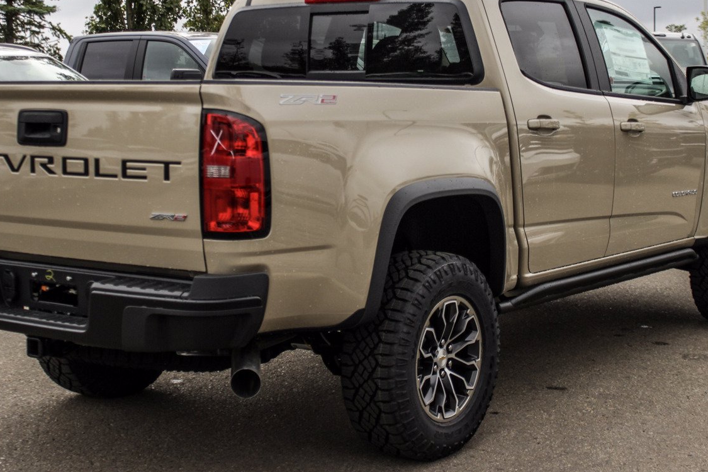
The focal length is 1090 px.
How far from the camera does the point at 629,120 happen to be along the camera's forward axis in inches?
220

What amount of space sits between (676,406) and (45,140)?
3050mm

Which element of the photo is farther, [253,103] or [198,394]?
[198,394]

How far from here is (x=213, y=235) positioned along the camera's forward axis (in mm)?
3654

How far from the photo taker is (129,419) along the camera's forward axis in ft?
16.3

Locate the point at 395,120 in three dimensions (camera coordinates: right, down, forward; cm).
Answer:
(16, -44, 415)

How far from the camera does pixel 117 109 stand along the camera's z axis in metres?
3.79

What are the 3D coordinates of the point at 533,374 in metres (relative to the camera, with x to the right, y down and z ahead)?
(0.93, 0.72, 5.72)

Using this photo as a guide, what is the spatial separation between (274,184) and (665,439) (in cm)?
208

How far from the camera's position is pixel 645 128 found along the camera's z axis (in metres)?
5.70

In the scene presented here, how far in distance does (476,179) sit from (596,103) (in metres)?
1.19

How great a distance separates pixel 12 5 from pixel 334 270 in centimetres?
3585

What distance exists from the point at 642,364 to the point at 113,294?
3.26 m

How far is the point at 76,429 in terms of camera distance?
4.83 metres

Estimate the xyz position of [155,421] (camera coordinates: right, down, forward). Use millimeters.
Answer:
(-892, 836, 4939)

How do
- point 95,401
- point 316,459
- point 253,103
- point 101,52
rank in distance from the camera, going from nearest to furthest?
1. point 253,103
2. point 316,459
3. point 95,401
4. point 101,52

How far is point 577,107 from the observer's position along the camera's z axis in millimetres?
5196

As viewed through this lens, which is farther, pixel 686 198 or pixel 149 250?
pixel 686 198

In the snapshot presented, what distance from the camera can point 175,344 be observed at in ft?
12.1

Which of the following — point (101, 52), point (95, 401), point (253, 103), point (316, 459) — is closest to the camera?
point (253, 103)

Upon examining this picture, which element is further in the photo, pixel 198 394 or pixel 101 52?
pixel 101 52

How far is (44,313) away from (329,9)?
2.03m

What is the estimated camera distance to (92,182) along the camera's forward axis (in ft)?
12.7
